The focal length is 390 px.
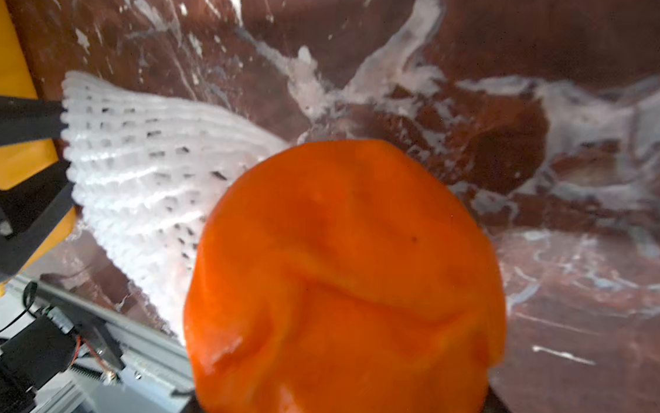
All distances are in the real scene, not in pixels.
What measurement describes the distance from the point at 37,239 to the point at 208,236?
13.4cm

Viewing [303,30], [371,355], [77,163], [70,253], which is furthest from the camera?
[70,253]

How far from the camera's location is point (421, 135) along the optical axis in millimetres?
118

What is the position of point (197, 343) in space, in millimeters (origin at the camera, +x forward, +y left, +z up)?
(77, 24, -23)

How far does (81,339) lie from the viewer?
0.485 meters

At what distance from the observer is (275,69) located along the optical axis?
0.135 metres

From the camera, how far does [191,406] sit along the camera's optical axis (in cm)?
8.5

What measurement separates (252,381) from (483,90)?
0.083 m

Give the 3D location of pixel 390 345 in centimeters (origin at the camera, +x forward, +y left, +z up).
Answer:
(7.2, -1.1, -2.2)

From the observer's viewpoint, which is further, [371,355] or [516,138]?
[516,138]

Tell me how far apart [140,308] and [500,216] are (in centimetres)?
32.9

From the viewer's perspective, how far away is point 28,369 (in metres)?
0.462

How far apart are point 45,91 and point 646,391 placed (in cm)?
31.5

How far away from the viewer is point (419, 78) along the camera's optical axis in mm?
108

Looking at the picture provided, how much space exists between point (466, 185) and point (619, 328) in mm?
58

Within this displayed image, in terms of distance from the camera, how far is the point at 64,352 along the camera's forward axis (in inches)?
19.03

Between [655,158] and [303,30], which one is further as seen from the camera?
[303,30]

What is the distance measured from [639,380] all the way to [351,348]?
107 millimetres

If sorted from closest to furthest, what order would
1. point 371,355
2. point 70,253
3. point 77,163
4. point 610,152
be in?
point 371,355 → point 610,152 → point 77,163 → point 70,253

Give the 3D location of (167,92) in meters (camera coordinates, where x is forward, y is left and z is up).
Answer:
(0.175, 0.072, 0.048)

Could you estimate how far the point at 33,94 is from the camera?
23.8 cm

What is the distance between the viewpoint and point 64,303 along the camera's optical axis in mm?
484

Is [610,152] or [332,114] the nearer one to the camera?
[610,152]
